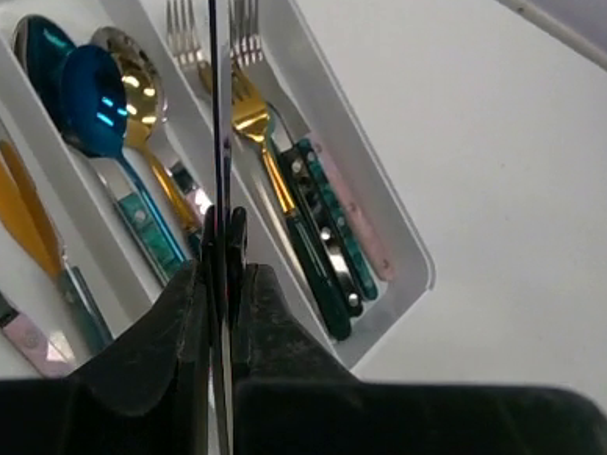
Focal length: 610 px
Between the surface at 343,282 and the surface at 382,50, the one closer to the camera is the surface at 343,282.
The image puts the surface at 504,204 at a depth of 0.565 metres.
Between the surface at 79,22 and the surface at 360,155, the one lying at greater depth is the surface at 360,155.
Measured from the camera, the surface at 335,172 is 0.406 metres away.
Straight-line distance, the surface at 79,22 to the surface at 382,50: 0.262 metres.
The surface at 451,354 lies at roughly 0.468 metres from the camera.
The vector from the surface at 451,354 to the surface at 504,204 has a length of 0.166 metres.
